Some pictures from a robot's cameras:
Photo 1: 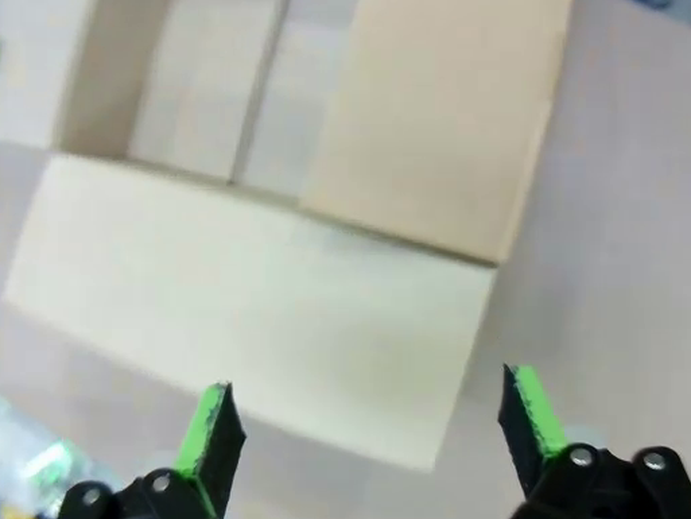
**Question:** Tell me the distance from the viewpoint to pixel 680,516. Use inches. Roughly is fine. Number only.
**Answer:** 3

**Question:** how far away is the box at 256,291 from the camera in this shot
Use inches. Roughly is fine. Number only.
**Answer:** 12

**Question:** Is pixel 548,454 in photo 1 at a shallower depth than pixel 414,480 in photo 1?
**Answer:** yes

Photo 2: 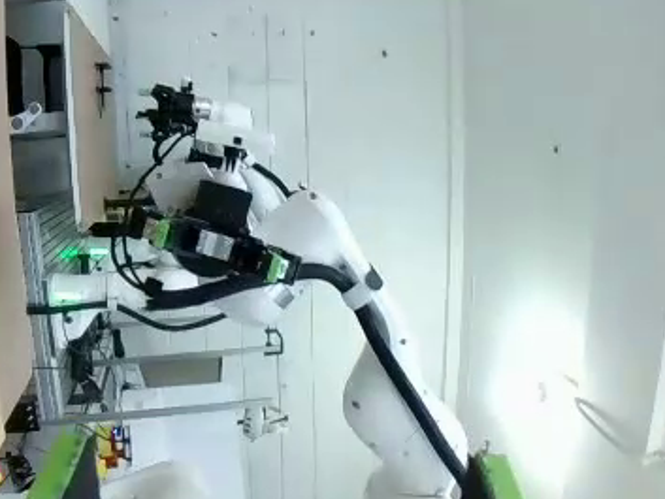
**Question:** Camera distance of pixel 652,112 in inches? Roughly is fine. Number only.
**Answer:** 88

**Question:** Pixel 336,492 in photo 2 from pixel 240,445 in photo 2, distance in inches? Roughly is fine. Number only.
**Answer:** 84

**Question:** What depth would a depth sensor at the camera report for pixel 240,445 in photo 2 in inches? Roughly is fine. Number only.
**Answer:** 78

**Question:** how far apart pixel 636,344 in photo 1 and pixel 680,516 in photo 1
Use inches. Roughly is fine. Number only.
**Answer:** 13

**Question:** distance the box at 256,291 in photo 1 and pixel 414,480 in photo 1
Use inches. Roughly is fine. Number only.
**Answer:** 10

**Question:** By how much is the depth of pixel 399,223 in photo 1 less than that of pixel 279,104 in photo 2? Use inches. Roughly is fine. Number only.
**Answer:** 132

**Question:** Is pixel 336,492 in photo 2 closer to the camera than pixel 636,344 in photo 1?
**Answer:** no

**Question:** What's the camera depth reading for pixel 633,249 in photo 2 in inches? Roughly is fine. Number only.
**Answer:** 95

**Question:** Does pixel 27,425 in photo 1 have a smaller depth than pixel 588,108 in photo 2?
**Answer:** yes

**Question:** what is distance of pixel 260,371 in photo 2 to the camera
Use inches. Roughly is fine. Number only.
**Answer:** 146

